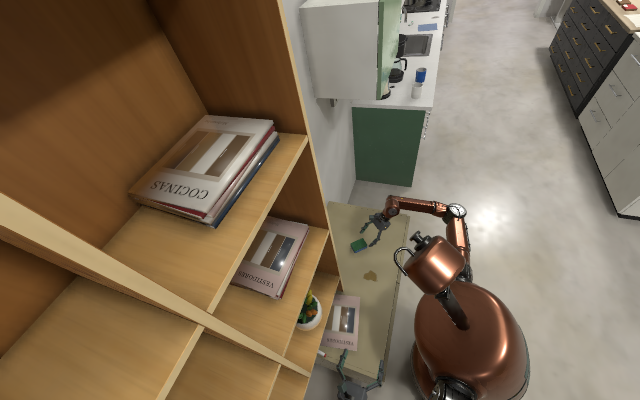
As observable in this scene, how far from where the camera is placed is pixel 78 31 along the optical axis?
1.344ft

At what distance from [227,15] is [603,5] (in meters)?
4.071

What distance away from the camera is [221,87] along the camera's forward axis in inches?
23.66

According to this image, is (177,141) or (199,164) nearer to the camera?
(199,164)

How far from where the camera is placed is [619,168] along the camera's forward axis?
207.1 centimetres

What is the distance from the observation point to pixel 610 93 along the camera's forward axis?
2.318m

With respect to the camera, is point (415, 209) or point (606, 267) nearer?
point (415, 209)

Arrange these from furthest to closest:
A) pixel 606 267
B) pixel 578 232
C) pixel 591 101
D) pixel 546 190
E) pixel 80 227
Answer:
pixel 591 101, pixel 546 190, pixel 578 232, pixel 606 267, pixel 80 227

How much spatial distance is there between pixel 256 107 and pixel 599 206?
298.3 cm

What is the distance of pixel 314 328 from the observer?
1.169 m

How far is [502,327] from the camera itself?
879mm

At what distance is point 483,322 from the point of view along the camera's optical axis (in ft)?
2.996

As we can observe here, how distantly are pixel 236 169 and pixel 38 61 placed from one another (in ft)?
1.034

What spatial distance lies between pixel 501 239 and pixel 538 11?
504.7 cm

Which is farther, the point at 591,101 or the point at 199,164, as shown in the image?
the point at 591,101

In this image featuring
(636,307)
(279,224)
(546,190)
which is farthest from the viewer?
(546,190)

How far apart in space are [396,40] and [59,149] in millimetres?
1562

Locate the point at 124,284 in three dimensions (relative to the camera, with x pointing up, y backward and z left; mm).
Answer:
(-86, -259, 199)

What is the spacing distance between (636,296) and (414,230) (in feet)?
4.793

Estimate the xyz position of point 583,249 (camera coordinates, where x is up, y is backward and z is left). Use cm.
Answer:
(-38.3, -196.0, -203.7)

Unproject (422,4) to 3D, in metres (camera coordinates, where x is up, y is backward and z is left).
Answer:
(2.540, -3.294, -1.332)

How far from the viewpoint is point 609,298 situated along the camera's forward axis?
5.686 feet

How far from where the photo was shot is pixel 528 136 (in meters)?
2.795
